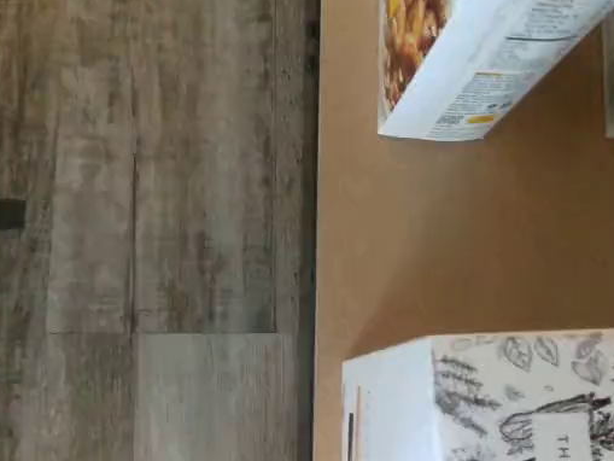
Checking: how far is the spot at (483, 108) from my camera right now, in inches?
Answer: About 13.7 inches
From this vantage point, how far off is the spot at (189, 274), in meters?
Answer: About 0.443 meters
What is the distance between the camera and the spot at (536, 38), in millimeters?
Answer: About 278 millimeters
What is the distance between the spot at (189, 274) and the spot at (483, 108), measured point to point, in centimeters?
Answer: About 20.1 centimeters
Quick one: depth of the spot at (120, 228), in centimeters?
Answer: About 44.5 centimeters
